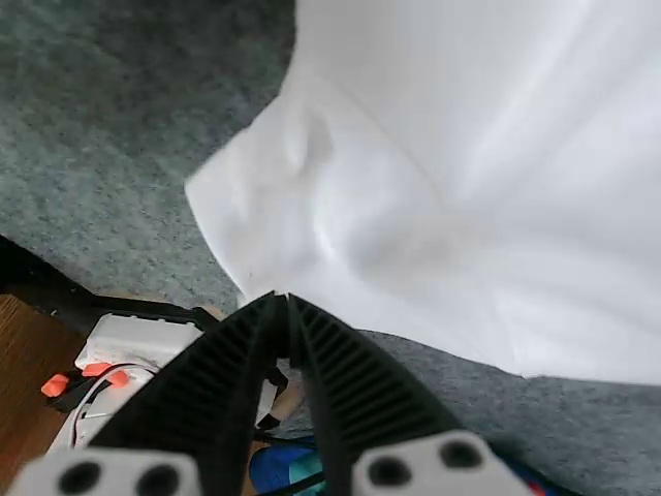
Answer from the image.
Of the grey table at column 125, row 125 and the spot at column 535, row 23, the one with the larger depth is the grey table at column 125, row 125.
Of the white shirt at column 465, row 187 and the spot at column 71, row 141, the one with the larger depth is the spot at column 71, row 141.
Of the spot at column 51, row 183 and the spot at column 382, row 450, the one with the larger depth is the spot at column 51, row 183.
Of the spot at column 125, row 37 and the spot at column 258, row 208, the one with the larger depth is the spot at column 258, row 208.
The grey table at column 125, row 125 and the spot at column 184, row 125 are 2.0 centimetres apart.
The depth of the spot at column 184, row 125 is 13.8 centimetres.
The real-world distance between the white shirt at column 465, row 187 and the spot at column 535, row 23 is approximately 4.6 centimetres.
